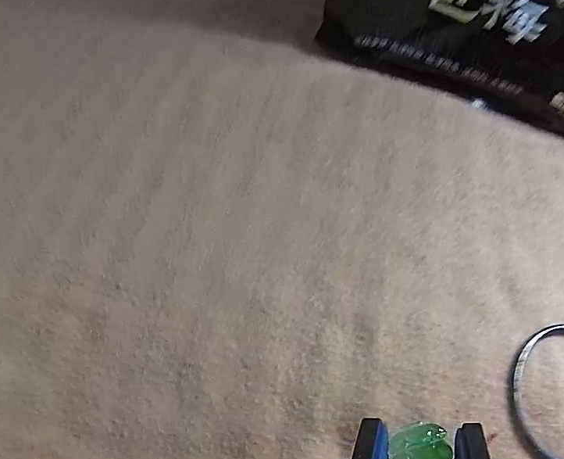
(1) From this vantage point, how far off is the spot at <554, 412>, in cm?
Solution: approximately 17.2 centimeters
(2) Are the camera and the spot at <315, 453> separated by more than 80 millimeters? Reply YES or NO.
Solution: YES
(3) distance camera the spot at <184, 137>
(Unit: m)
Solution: approximately 0.241 meters
